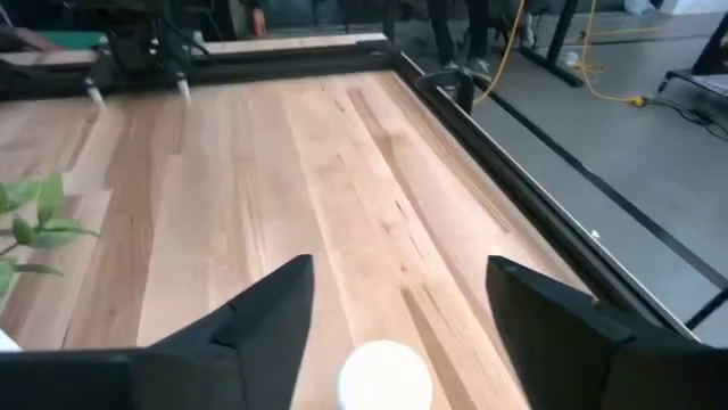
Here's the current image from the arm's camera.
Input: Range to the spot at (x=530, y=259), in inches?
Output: 11.7in
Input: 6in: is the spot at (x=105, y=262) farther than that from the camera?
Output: Yep
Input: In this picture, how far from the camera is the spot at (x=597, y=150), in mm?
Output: 1976mm
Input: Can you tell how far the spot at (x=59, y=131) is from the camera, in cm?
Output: 41.1cm
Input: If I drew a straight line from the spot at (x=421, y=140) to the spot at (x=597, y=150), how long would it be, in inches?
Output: 76.8in
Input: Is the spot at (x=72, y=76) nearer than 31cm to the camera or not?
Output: Nope
